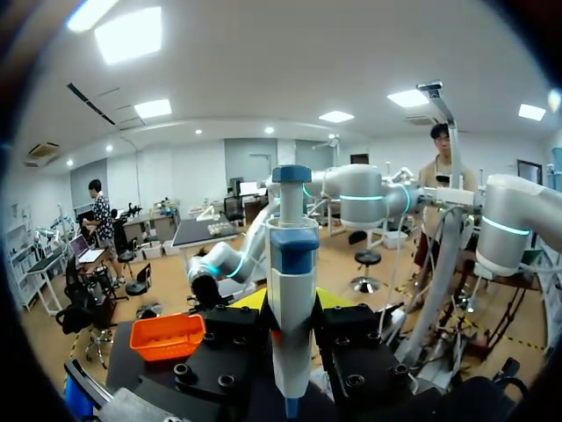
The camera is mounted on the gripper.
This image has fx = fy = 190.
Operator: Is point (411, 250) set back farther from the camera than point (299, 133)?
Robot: Nope.
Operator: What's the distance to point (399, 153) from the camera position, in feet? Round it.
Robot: 16
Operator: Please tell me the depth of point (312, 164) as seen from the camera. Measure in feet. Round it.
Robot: 20
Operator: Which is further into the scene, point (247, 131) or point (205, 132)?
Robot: point (247, 131)
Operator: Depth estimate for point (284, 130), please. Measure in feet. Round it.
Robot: 15
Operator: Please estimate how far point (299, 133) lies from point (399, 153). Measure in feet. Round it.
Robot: 10
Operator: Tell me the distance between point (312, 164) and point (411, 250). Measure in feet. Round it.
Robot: 14
